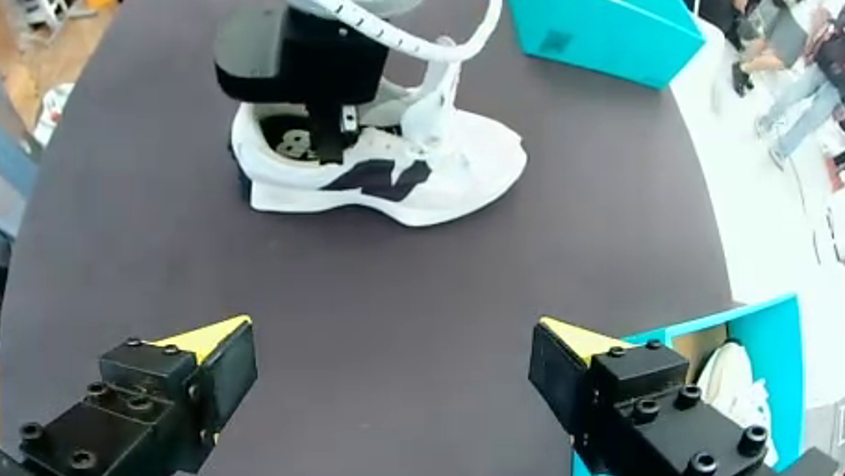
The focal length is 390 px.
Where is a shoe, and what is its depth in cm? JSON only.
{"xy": [428, 162], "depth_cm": 34.7}
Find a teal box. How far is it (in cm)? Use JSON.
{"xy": [638, 34], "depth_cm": 46.7}
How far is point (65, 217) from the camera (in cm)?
32.3
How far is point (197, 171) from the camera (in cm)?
37.8
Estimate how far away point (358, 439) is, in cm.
29.1
